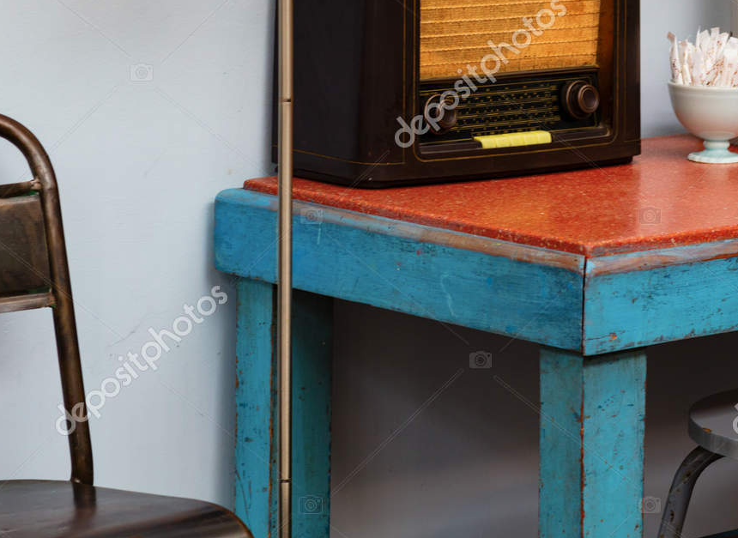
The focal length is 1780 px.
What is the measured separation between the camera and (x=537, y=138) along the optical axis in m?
2.48

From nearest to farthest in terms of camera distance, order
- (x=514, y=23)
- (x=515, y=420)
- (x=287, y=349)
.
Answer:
(x=287, y=349), (x=514, y=23), (x=515, y=420)

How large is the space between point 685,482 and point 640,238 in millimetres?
633

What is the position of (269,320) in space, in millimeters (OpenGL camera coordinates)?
(-139, -71, -2480)

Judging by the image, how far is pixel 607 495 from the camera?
6.84ft

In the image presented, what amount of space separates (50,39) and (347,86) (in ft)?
1.29

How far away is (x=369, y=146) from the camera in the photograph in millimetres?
2355

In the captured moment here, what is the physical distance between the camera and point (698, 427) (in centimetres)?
244

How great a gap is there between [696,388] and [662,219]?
3.30ft

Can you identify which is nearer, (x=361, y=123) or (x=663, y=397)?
(x=361, y=123)

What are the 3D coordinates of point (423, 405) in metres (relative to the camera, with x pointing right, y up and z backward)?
(0.09, -0.22, -2.82)

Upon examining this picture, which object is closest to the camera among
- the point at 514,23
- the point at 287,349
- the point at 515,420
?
the point at 287,349

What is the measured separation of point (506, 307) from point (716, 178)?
1.81 feet

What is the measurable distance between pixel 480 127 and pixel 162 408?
60cm

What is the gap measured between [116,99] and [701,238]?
0.82 metres

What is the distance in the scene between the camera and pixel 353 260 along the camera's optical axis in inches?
90.5

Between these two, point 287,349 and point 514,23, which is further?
point 514,23

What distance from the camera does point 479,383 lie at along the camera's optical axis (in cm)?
287

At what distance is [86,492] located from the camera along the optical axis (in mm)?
2139

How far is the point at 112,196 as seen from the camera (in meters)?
2.43

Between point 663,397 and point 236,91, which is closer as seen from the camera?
point 236,91

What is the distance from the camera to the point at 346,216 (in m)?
2.31

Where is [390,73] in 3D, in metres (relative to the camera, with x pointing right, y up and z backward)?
(0.03, 0.26, -2.33)
